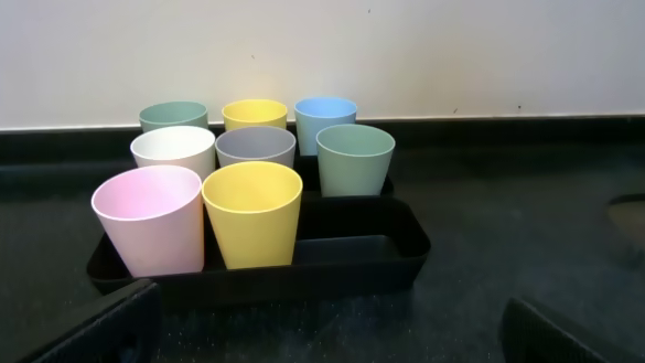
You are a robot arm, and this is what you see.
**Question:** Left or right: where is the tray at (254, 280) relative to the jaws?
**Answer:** left

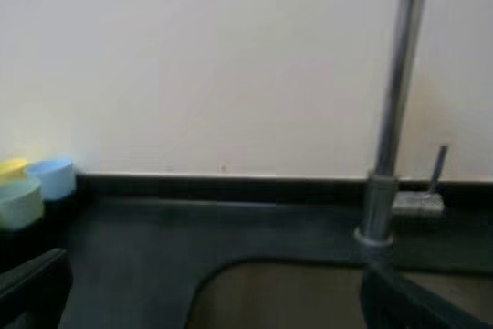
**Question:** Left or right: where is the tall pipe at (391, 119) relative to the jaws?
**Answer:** right

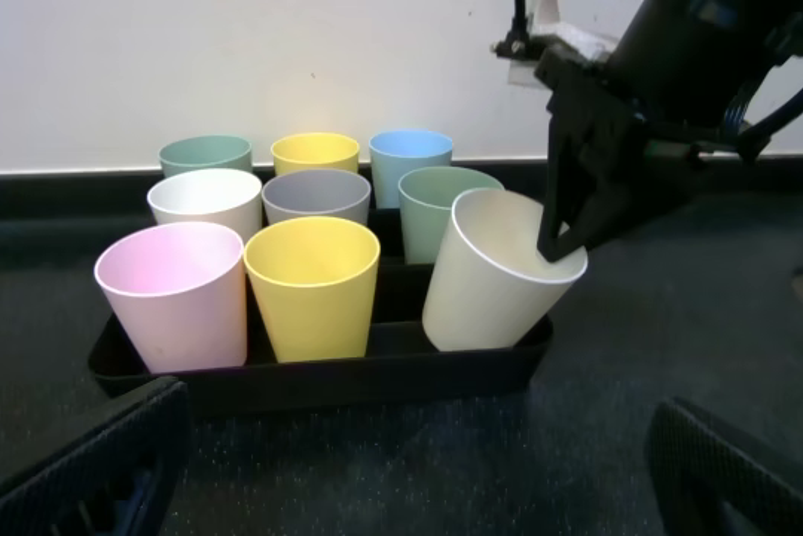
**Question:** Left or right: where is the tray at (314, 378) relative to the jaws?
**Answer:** left

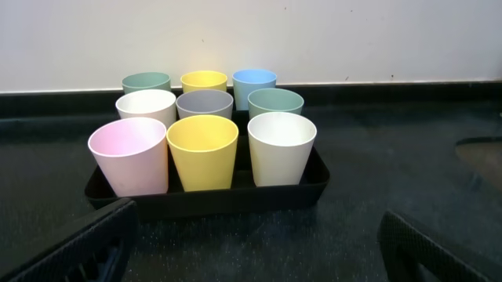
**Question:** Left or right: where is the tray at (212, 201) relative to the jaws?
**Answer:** left

